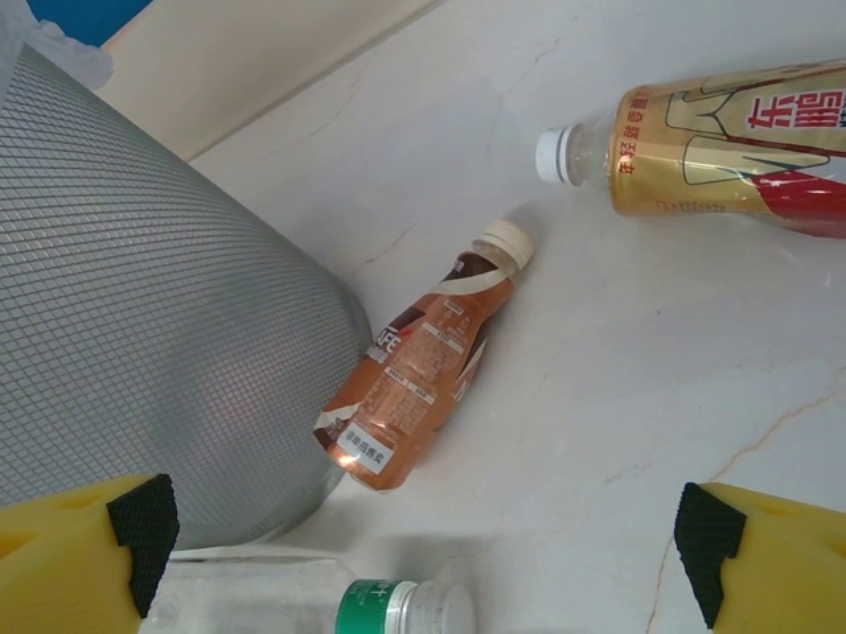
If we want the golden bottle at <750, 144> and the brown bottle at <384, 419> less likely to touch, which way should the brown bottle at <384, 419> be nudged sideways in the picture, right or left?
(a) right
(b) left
b
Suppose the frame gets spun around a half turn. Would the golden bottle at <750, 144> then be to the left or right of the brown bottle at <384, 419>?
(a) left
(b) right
a
